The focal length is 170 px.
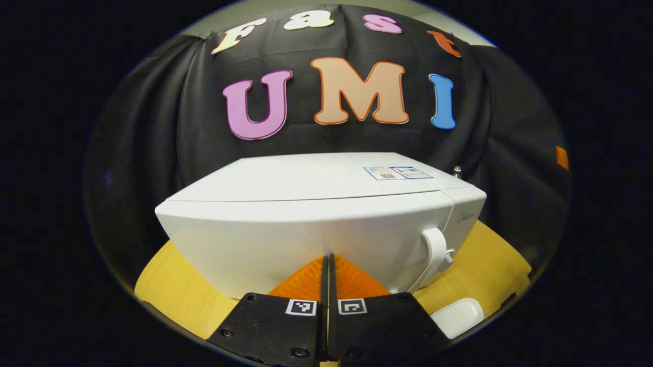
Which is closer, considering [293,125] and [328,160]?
[328,160]

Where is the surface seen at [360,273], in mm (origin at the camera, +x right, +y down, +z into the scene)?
(26, 74, 106)

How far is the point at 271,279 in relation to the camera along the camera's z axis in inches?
5.86

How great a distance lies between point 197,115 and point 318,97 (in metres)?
0.520

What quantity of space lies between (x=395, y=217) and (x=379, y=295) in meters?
0.070

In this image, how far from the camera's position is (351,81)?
43.2 centimetres

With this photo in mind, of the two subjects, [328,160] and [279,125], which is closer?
[328,160]

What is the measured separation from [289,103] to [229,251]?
0.520m

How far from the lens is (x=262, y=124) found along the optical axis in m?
0.502

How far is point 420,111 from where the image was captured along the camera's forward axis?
1.551ft

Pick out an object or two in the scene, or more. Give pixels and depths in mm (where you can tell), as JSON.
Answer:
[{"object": "table", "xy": [489, 264]}, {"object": "white microwave", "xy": [316, 225], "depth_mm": 118}]

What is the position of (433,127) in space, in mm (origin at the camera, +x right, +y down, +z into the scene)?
(418, -266, 492)

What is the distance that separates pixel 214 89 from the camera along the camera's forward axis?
43.3 cm

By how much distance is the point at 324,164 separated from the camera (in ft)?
0.856

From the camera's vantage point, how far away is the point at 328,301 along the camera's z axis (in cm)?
7.5

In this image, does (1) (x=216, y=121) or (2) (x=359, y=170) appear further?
(1) (x=216, y=121)

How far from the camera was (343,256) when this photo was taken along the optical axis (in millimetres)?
135

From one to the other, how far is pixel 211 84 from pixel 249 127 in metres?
0.337
